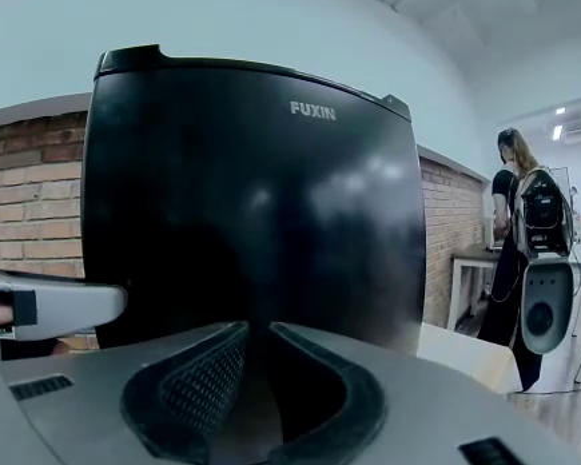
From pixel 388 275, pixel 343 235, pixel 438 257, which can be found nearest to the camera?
pixel 343 235

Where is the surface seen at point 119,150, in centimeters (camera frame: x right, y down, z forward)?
(-12.8, -6.3, 11.4)

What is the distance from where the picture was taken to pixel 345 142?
0.20 m

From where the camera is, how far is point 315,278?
0.577ft

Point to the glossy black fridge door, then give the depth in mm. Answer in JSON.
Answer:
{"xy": [258, 223], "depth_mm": 163}

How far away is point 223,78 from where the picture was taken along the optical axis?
0.475ft

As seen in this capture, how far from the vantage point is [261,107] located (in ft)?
0.53

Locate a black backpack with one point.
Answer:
(522, 223)

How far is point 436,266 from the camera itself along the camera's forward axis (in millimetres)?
1282

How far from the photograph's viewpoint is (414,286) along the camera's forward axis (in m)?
0.27

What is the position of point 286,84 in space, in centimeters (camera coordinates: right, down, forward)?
(0.0, -14.4, 17.2)

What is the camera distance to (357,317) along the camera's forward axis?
20.0 centimetres

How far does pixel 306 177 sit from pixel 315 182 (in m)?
0.01

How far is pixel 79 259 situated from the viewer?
391 mm

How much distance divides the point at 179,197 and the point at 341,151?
0.16 meters

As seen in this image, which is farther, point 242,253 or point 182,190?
point 242,253

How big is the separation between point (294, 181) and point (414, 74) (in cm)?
156.5

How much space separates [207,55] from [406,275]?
0.73 m

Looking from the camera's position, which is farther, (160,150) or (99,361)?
(160,150)
